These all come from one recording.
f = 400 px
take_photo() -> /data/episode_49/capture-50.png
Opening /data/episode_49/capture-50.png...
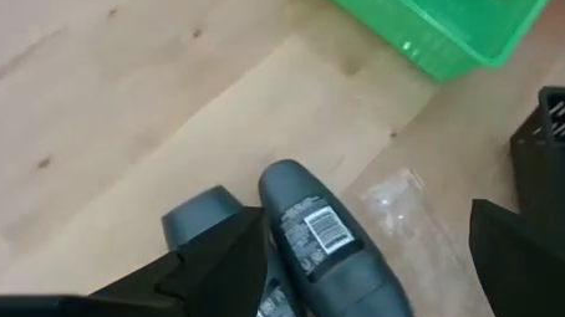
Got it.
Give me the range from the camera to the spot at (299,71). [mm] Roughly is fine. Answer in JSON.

{"value_mm": 262}

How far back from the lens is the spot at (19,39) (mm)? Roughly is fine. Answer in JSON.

{"value_mm": 256}

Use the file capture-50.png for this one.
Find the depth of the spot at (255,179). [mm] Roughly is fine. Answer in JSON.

{"value_mm": 244}

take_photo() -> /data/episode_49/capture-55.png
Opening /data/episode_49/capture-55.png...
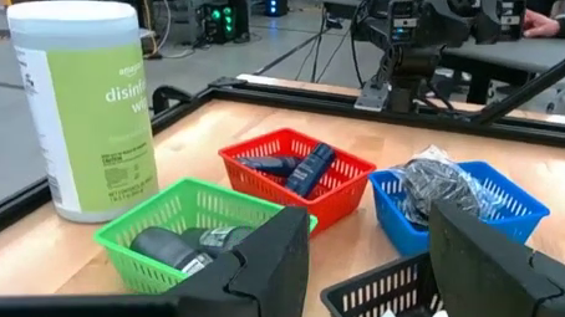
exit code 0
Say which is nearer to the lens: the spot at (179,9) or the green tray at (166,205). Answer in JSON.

{"value": "green tray at (166,205)"}

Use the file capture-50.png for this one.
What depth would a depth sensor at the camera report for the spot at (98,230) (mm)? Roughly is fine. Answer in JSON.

{"value_mm": 233}

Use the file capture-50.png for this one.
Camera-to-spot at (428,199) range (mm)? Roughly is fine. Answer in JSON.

{"value_mm": 246}

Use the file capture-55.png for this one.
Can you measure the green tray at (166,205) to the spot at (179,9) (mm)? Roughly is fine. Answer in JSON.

{"value_mm": 4094}

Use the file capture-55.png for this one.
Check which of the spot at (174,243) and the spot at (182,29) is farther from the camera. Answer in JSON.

{"value": "spot at (182,29)"}

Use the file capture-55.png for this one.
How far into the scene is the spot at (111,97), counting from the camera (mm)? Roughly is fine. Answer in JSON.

{"value_mm": 412}

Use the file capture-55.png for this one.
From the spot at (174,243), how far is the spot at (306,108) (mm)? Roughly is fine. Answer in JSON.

{"value_mm": 504}

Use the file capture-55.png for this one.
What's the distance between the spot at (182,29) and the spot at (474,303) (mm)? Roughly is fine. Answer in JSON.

{"value_mm": 4460}

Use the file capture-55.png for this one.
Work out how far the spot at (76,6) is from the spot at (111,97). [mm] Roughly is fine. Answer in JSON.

{"value_mm": 101}

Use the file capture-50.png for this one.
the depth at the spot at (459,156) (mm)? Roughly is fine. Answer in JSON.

{"value_mm": 254}

